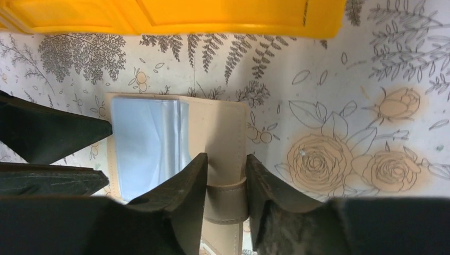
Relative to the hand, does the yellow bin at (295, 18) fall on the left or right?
right
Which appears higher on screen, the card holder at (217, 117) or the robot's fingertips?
the card holder at (217, 117)
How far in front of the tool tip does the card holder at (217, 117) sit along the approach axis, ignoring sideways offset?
approx. 1.7 cm
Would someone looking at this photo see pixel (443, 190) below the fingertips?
yes
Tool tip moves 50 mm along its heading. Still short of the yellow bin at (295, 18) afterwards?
no
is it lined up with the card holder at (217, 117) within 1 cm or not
no
